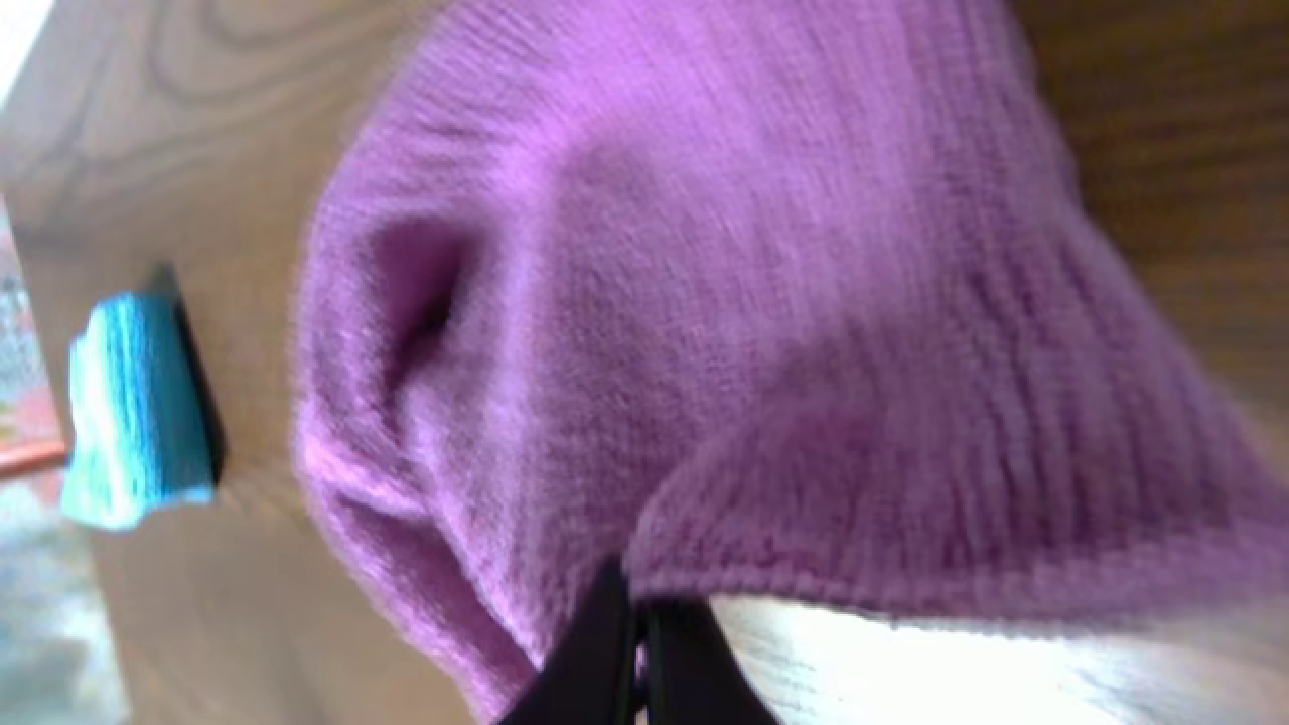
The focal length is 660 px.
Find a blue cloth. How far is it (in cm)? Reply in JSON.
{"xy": [141, 470], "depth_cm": 36.1}
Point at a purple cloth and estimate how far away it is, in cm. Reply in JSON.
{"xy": [736, 335], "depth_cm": 14.4}
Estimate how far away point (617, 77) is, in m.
0.152
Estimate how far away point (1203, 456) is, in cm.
10.0
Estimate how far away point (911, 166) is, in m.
0.118
